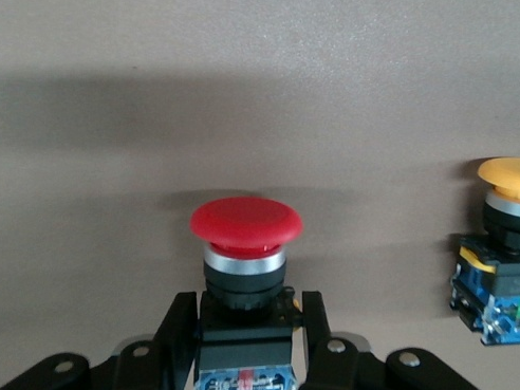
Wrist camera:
For a 20 mm opening, is the red-capped button narrow enough? True or false?
Answer:
false
What depth does the camera see the red-capped button at? A rough figure will do.
Answer:
135 mm
